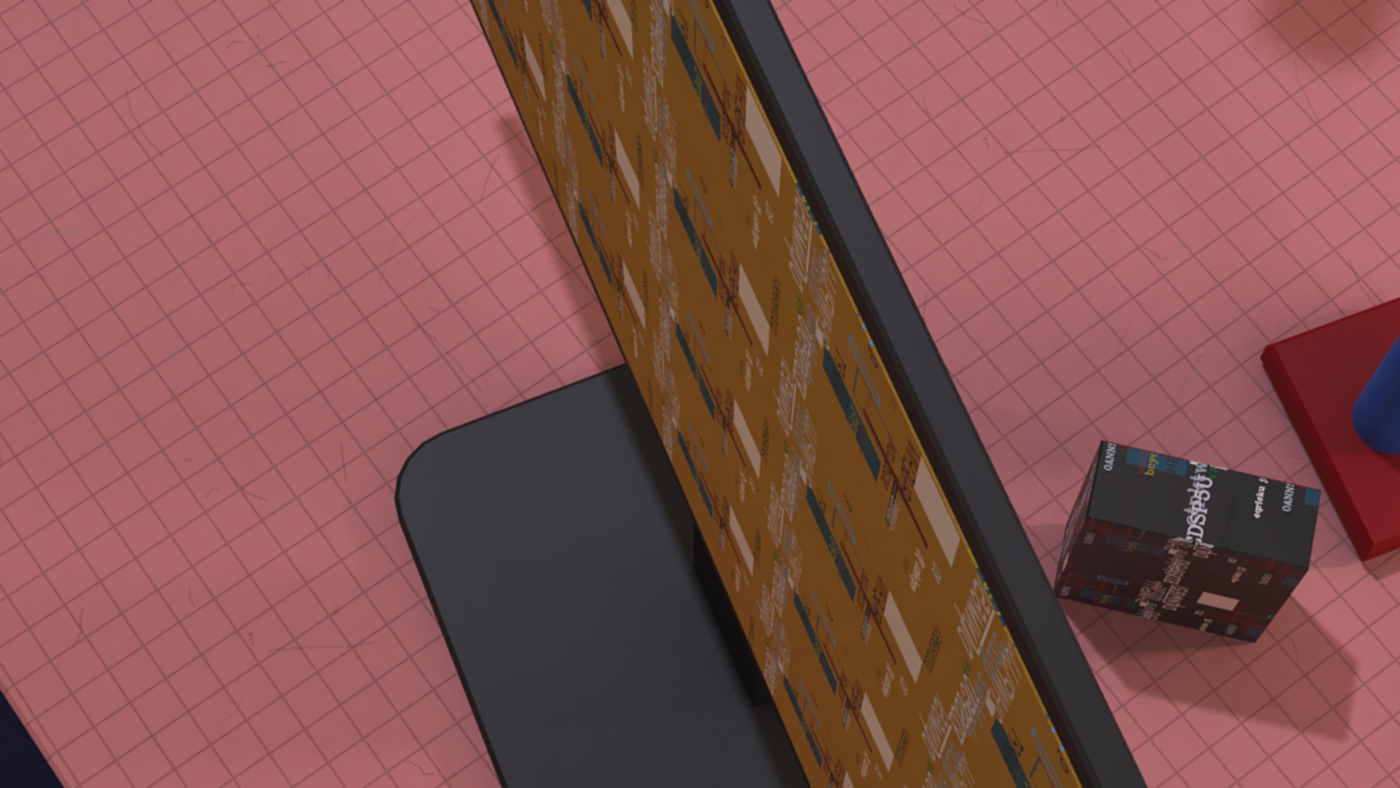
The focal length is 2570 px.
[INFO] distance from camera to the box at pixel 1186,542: 831 millimeters
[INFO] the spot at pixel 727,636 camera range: 885 millimeters
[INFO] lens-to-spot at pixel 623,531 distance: 911 millimeters
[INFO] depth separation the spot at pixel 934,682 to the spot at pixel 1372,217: 462 millimeters
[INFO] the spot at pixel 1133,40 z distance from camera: 996 millimeters
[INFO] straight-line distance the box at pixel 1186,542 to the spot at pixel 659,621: 188 millimeters
